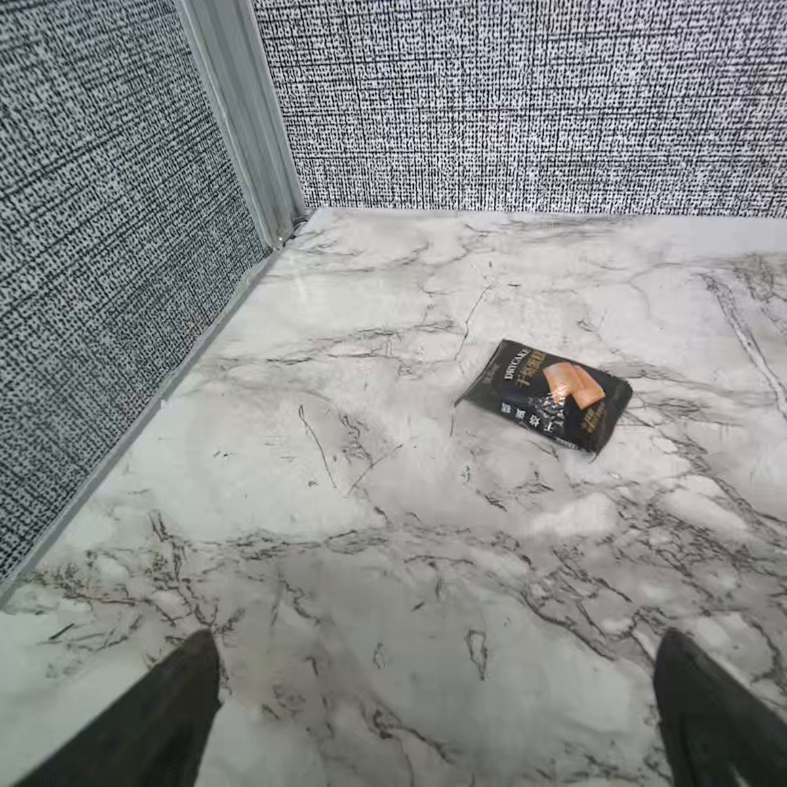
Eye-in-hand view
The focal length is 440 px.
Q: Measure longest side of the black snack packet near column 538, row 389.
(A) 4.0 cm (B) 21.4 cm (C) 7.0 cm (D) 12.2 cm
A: (C)
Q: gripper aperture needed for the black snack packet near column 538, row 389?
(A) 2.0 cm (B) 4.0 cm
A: (B)
